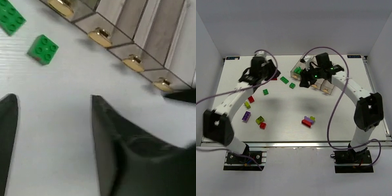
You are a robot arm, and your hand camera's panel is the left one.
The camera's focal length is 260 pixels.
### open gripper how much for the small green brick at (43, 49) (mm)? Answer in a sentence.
A grasp on the small green brick at (43, 49) requires a jaw opening of about 35 millimeters.

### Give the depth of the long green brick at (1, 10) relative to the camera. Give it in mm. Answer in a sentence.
From the viewpoint of this photo, the long green brick at (1, 10) is 351 millimeters away.

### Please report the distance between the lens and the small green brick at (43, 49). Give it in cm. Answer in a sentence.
The camera is separated from the small green brick at (43, 49) by 36.8 centimeters.

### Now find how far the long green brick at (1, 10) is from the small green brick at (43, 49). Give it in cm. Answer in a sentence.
Between the small green brick at (43, 49) and the long green brick at (1, 10), the distance is 7.9 centimeters.

